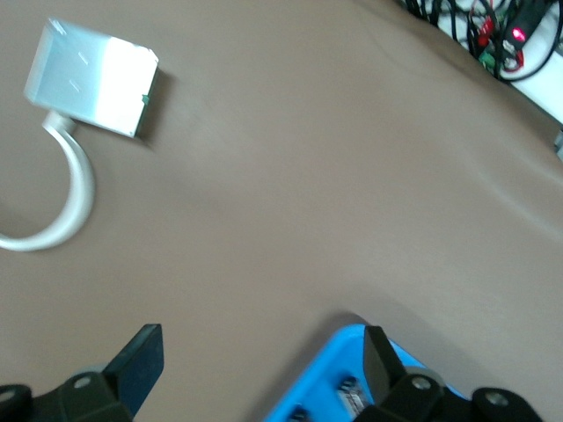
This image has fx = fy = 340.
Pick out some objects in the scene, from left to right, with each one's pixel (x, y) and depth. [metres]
silver metal box: [77, 72], 0.395 m
blue plastic tray: [315, 391], 0.431 m
black electronic device: [526, 16], 0.405 m

